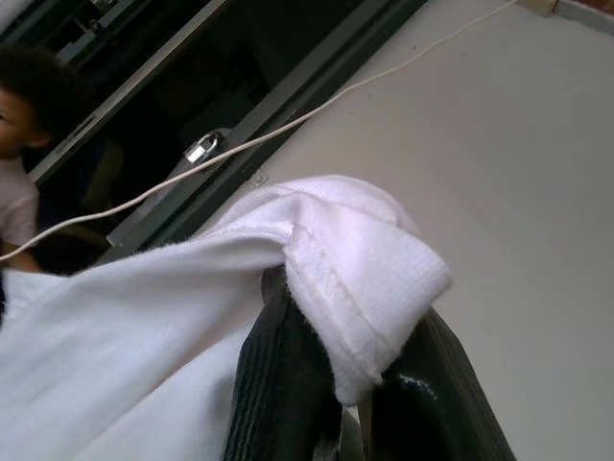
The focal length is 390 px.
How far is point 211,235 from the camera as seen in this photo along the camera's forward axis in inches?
3.32

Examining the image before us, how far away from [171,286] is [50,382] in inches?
1.57

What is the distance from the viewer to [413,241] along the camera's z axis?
6.4 cm

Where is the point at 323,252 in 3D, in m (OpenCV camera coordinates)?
(0.003, 0.004, 0.065)

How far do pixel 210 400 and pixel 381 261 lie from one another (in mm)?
46

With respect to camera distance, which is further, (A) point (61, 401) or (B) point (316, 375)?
(A) point (61, 401)

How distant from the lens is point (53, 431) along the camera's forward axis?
0.295ft

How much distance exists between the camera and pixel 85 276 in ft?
0.310

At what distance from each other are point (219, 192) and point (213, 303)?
2.112 ft

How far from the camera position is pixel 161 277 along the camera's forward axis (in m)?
0.090

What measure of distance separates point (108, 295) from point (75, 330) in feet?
0.044

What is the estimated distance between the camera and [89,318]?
96 mm

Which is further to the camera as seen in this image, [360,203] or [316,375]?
[360,203]

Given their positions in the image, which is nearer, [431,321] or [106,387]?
[431,321]

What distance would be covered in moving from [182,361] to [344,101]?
719 millimetres

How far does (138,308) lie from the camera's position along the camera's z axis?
0.307ft

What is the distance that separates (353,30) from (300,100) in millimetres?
178

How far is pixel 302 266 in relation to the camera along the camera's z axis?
0.209ft

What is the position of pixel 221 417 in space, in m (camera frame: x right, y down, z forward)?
(-0.017, 0.038, 0.077)

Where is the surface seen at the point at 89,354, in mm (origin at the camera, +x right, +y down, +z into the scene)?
(-53, 31, 93)

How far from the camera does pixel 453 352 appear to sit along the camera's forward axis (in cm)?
6.0
